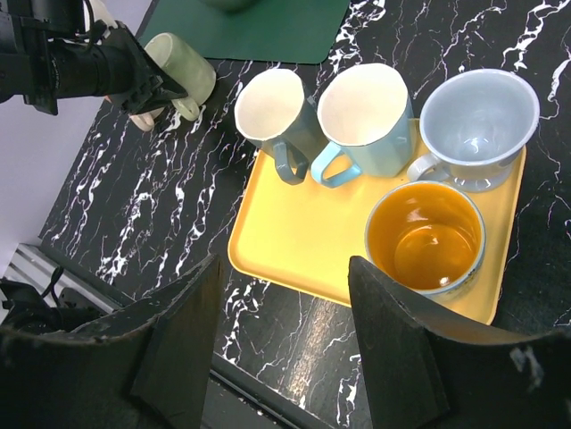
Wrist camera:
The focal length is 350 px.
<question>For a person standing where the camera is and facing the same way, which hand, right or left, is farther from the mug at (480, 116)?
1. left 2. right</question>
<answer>1</answer>
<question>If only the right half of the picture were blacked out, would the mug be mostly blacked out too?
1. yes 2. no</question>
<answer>1</answer>
